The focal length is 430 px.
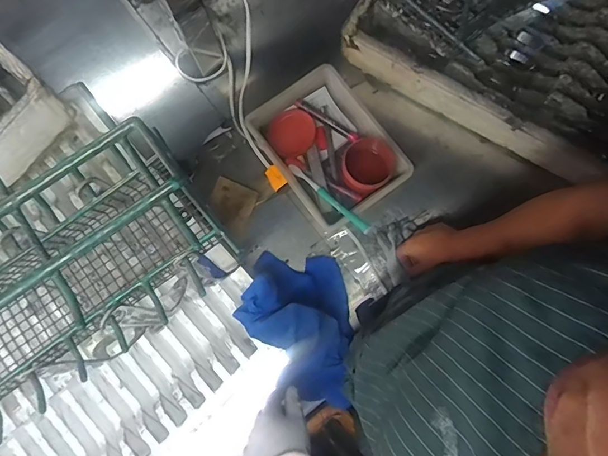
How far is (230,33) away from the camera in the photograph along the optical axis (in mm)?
792

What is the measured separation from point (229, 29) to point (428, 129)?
41.2 centimetres

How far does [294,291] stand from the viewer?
0.663 m

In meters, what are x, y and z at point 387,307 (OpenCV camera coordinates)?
(0.096, 0.091, 0.488)

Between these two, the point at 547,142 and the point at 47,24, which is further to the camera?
the point at 47,24

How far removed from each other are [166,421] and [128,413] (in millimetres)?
69

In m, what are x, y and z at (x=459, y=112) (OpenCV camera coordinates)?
(0.258, -0.192, 0.705)

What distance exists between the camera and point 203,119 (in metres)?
0.772

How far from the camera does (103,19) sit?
32.04 inches

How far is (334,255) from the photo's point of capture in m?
0.723

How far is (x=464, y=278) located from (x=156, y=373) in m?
0.483

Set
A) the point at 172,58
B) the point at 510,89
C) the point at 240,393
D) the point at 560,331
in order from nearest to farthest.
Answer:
the point at 560,331, the point at 240,393, the point at 510,89, the point at 172,58

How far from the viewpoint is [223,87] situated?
771 mm

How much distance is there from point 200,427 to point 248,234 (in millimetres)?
307

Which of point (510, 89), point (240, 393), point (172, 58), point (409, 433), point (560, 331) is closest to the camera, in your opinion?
point (560, 331)

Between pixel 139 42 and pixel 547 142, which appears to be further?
pixel 139 42

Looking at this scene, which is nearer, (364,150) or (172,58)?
(364,150)

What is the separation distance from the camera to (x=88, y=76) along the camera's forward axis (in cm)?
78.7

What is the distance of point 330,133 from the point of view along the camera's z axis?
2.430ft

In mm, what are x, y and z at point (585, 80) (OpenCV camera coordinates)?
(453, -237, 685)

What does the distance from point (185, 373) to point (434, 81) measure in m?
0.596

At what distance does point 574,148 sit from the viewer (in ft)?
2.123

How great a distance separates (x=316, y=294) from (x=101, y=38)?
2.062 ft
